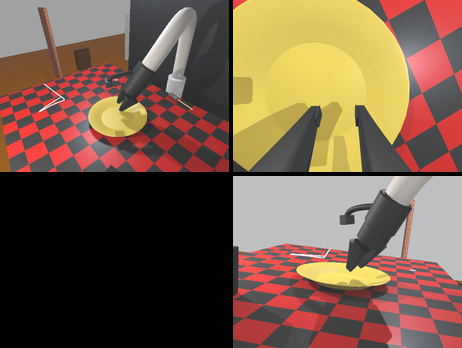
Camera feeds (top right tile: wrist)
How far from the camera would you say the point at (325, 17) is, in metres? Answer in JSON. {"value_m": 0.108}
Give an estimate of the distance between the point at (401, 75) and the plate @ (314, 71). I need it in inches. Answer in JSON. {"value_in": 4.1}
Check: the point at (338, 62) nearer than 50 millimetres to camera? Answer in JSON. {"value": false}
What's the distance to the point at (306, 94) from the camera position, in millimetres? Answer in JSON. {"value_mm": 124}
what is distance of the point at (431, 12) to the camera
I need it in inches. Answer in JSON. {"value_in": 5.2}
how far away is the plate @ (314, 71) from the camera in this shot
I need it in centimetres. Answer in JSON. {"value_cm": 12.2}
